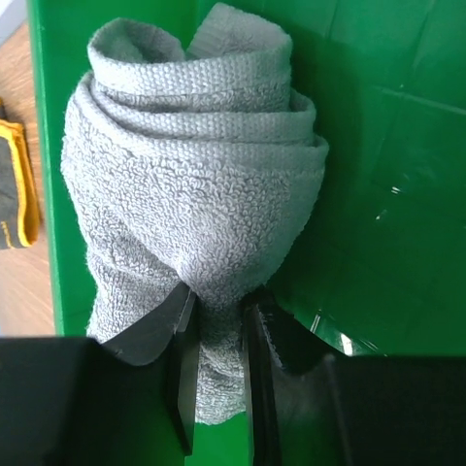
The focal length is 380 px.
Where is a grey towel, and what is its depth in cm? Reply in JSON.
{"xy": [194, 154], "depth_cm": 9.0}
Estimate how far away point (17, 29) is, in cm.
30.0
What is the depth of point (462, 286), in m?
0.103
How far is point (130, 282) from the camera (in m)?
0.115
